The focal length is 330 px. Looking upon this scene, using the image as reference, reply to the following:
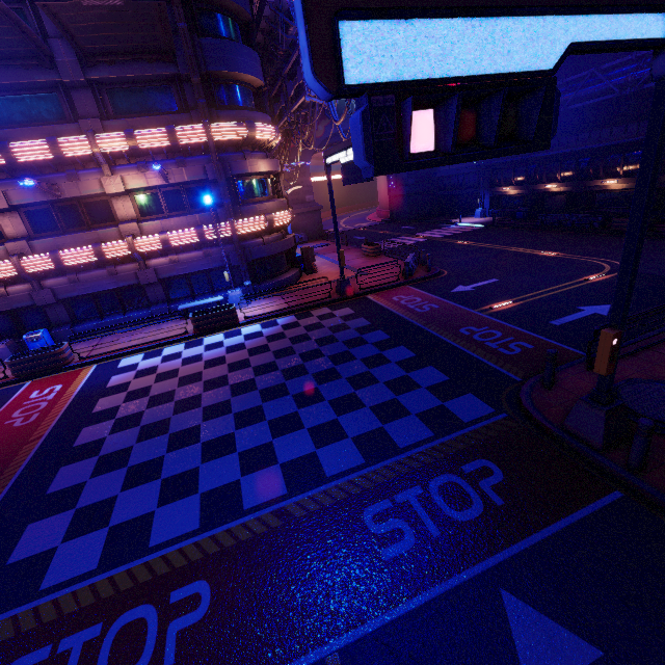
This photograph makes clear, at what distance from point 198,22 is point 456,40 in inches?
757

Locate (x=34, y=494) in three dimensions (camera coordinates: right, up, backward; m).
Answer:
(-7.30, -3.96, -8.15)

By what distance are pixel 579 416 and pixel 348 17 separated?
7895mm

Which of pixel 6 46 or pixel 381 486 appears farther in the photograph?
pixel 6 46

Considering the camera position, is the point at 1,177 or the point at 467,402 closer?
the point at 467,402

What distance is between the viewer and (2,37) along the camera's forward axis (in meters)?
12.8

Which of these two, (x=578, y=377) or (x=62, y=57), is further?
(x=62, y=57)

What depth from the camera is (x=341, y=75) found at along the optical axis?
321cm

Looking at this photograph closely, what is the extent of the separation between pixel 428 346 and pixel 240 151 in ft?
49.6

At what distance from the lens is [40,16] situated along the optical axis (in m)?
14.4

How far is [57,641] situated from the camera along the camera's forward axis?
16.8 feet

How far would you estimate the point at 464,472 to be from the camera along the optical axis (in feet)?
22.6

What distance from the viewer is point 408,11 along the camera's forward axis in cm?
322

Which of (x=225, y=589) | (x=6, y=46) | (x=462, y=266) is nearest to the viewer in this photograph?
(x=225, y=589)

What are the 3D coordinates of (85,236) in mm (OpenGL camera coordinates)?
(-12652, 4928, -17047)

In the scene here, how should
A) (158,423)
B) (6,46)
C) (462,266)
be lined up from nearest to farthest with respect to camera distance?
(158,423) < (6,46) < (462,266)

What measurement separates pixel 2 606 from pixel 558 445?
10919 mm

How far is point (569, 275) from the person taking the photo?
16750mm

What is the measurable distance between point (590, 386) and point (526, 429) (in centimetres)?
240

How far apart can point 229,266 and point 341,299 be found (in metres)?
7.43

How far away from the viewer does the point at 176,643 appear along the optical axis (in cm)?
488

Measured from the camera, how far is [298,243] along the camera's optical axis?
40.2m

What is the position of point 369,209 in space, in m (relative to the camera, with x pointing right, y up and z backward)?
(8.83, 29.46, -79.56)
